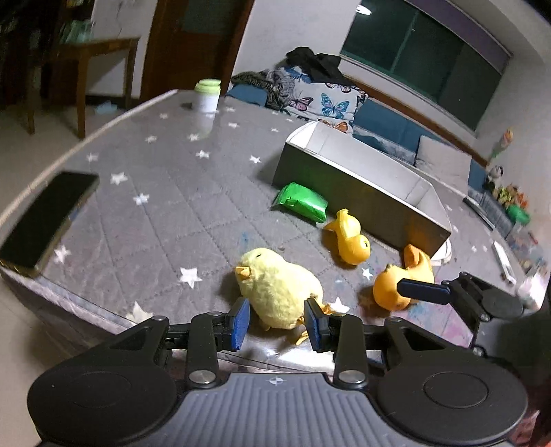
Operator: Need depth of the spot at pixel 81,105 from the camera.
Options: 0.6 m | 2.7 m | 5.7 m | 1.3 m
Robot: 1.3 m
Operator: Kindly provide the distance between the spot at pixel 246,263 and the spot at pixel 237,28.
Options: 1.2 m | 4.0 m | 2.2 m
Robot: 2.2 m
Operator: Tell me the distance from the camera to the spot at pixel 299,74.
Options: 0.9 m | 1.5 m
Robot: 1.5 m
Operator: From this vantage point, how far off is the spot at pixel 384,34?
Options: 1.8 m | 12.1 m | 3.5 m | 6.5 m
Robot: 1.8 m
Operator: Depth comparison between the spot at pixel 150,143 and the spot at pixel 163,43: which is farther?
Options: the spot at pixel 150,143 | the spot at pixel 163,43
Robot: the spot at pixel 163,43
Operator: How distant is the spot at pixel 81,105 from the spot at pixel 384,34?
Options: 5.5 m | 2.9 m
Robot: 2.9 m
Operator: Depth-wise, which is further back, the spot at pixel 237,28 or the spot at pixel 246,263?
Options: the spot at pixel 237,28 | the spot at pixel 246,263
Robot: the spot at pixel 237,28
